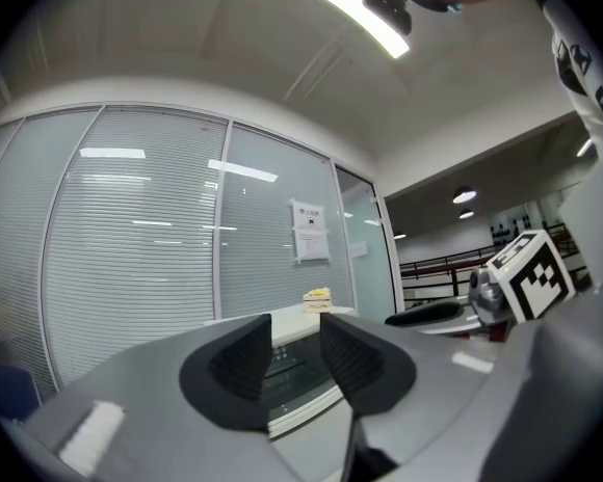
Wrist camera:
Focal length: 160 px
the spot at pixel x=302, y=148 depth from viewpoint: 140 centimetres.
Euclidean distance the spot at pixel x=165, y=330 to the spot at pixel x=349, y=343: 89 centimetres.
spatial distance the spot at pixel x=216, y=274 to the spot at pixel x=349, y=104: 277 centimetres.
